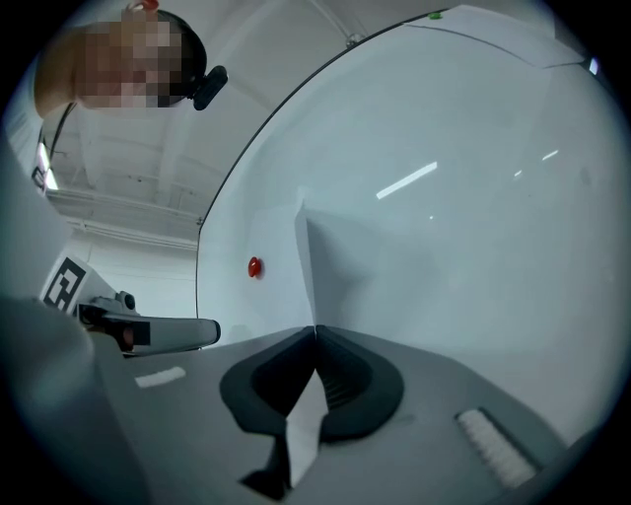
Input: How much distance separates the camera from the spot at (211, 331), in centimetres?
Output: about 9.6cm
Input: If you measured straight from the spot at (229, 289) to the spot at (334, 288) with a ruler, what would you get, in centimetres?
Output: about 24.5cm
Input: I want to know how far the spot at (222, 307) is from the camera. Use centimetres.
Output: about 29.7cm
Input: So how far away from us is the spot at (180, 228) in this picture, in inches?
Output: about 94.3in
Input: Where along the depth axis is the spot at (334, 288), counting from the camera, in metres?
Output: about 0.134m
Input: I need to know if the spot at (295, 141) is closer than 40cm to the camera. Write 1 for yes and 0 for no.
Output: 1
